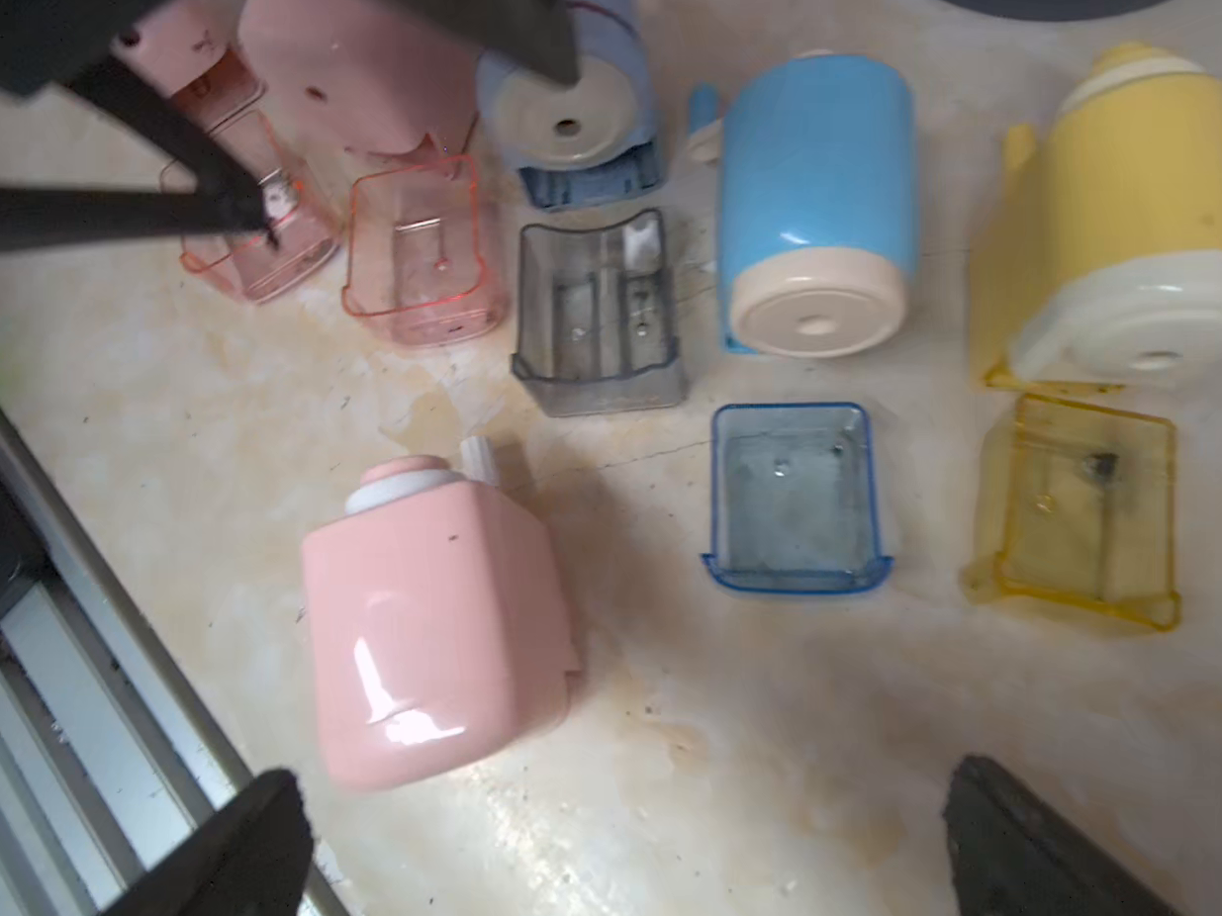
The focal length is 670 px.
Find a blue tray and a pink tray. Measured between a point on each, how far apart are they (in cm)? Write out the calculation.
Blue tray: at (796, 500), depth ≈ 23.9 cm
Pink tray: at (421, 252), depth ≈ 29.0 cm
Gap across the image ≈ 17.8 cm
Depth gap = 29.0 − 23.9 = 5.1 cm
Total distance = √(gap across the image² + depth gap²) = √(17.8² + 5.1²) = 18.5 cm
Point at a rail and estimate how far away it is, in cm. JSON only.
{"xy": [3, 680], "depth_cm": 26.5}
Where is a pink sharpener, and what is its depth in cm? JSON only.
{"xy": [433, 617], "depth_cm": 16.8}
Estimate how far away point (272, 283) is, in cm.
29.4
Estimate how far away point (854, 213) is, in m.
0.176
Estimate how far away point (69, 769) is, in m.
0.255
